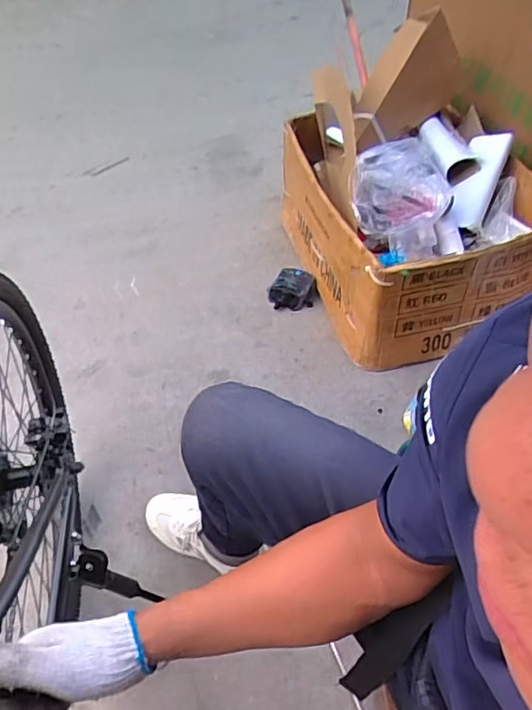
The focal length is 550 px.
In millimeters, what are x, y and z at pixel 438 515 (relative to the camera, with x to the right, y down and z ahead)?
(118, 110, 373)

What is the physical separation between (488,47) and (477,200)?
1.147ft

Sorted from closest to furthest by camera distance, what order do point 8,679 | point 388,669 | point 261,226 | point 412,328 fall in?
point 8,679 < point 388,669 < point 412,328 < point 261,226

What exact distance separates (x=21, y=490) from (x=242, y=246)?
0.94m

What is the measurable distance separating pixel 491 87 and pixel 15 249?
1.33 metres

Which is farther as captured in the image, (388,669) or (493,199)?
(493,199)

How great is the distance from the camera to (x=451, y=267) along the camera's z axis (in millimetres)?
1007

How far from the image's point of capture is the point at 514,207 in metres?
1.14

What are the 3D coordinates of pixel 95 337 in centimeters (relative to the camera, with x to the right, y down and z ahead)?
(-42.5, -4.4, 136.2)

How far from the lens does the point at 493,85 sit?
1.22 m

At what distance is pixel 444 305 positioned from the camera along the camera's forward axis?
1085 mm

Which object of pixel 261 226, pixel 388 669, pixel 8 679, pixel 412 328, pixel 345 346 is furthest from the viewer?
pixel 261 226

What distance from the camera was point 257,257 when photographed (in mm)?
1494

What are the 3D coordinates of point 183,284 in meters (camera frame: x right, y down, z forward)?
(-0.218, -0.187, 1.450)

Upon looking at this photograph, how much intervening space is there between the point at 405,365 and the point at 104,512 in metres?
0.69

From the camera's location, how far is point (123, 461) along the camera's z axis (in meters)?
1.13

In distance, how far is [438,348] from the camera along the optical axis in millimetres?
1170

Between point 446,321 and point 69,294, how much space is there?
0.96 meters

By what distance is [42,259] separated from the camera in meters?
1.57

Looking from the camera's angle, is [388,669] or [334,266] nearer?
[388,669]

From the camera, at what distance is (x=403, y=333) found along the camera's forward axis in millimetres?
1126

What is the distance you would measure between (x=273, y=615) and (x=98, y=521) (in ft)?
2.19
